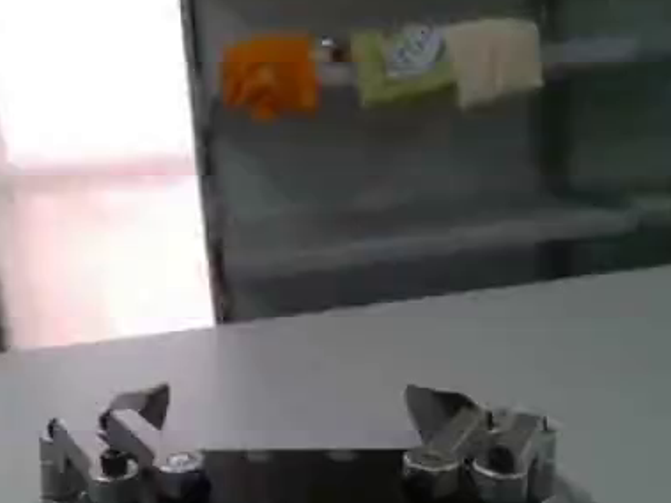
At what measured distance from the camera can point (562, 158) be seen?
1.634 meters

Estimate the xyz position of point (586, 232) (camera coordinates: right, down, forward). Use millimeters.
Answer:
(530, -40, 1334)

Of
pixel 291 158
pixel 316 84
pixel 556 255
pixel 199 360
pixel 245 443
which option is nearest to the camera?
pixel 245 443

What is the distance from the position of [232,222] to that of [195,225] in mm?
240

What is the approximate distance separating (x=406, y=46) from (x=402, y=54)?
17 mm

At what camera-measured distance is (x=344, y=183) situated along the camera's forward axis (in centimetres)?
157.7

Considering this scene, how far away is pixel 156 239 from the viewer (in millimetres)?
1693

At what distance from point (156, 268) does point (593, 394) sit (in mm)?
1447

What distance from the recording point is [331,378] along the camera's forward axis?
504 mm

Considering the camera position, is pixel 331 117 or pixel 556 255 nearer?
pixel 331 117

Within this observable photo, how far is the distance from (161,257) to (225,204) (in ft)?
1.101

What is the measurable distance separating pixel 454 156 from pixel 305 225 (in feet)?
1.588

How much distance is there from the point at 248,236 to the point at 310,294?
29.7 centimetres

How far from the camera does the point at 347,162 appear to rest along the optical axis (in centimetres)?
156.8

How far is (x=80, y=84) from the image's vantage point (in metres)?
1.566

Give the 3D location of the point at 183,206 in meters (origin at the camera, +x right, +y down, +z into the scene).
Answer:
(-0.451, -0.134, 1.683)

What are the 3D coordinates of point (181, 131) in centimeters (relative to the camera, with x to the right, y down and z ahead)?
(-44.5, -34.4, 163.7)

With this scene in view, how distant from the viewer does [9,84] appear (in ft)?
5.050

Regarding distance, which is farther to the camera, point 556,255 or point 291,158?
point 556,255

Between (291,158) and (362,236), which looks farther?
(291,158)

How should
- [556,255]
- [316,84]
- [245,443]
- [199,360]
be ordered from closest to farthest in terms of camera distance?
[245,443] → [199,360] → [316,84] → [556,255]

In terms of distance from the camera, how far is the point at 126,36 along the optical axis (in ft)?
5.113

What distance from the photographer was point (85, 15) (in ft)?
5.026
